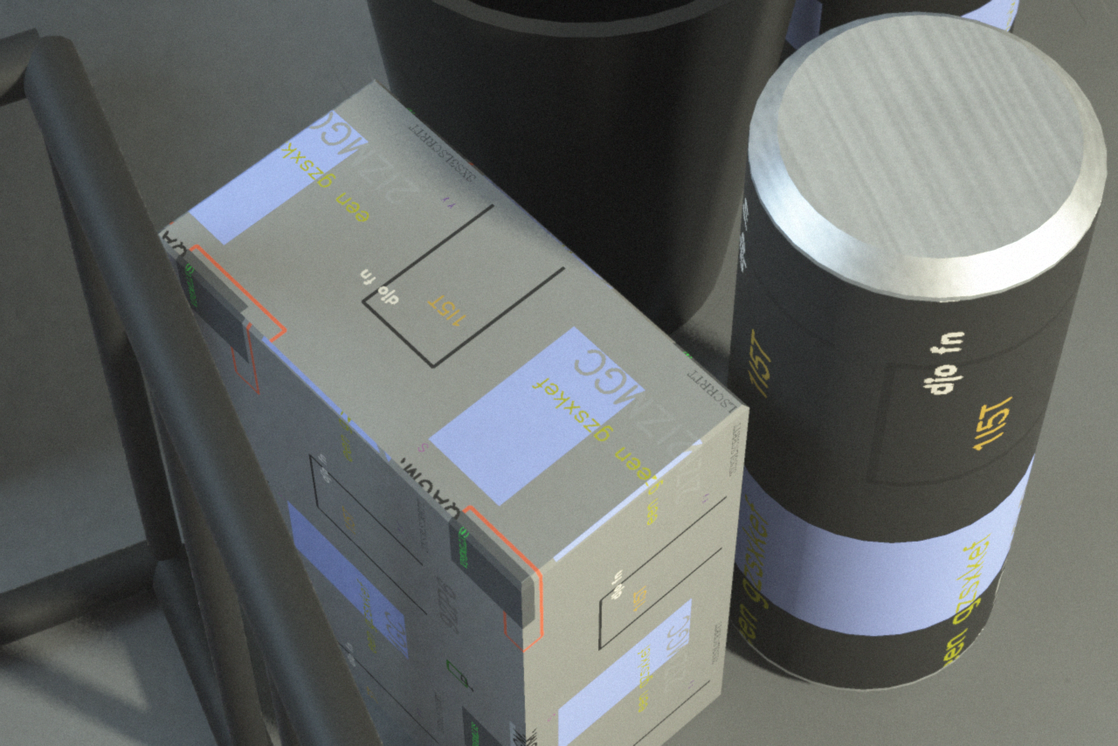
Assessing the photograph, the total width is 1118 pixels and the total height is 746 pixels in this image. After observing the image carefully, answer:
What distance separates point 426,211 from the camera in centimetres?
45.0

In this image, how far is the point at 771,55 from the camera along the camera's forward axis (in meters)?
0.49

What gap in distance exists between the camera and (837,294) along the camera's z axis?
1.348 ft

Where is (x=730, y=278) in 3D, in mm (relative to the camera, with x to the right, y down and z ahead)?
(34, -19, 564)

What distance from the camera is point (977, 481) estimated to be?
454 millimetres

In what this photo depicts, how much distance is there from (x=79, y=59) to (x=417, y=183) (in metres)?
0.07

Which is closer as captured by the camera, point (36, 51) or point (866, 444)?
point (36, 51)

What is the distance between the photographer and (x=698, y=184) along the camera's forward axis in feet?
1.66

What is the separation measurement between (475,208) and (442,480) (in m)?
0.05

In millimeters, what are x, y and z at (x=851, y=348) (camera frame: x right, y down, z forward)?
(43, -4, 420)

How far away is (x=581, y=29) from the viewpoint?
45.2 centimetres

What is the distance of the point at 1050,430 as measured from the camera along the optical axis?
1.787 feet

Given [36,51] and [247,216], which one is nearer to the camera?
[36,51]

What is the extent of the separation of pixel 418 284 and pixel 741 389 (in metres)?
0.06

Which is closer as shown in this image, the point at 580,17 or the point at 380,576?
the point at 380,576

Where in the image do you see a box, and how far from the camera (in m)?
[470,440], 0.427 m

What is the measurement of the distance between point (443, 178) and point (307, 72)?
14.7 cm

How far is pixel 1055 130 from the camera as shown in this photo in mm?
415
